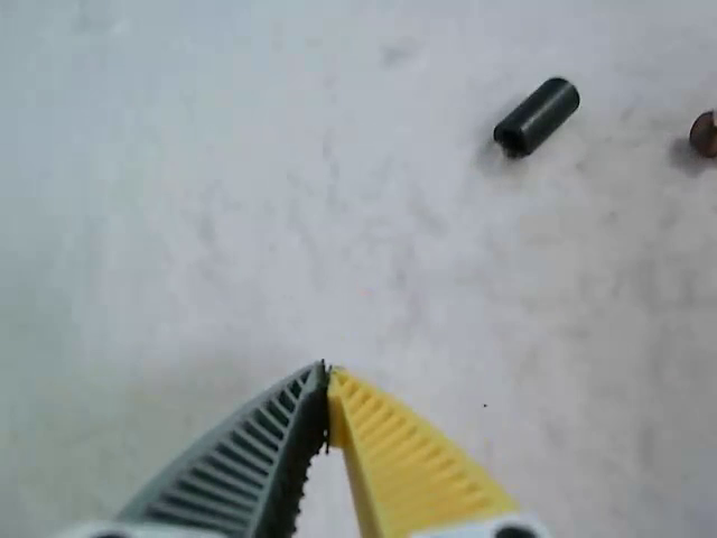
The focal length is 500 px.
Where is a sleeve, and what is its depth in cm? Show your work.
Location: (537, 116)
Opposite edges: (503, 148), (573, 85)
Size in the image = √((573 - 503)² + (148 - 85)²) = 94 px
True size ≈ 3.6 cm
Distance from the camera = focal length × true size / size in the image = 500 × 3.6 / 94 = 19.1 cm
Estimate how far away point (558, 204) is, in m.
0.20
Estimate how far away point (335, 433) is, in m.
0.12
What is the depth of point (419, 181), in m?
0.20
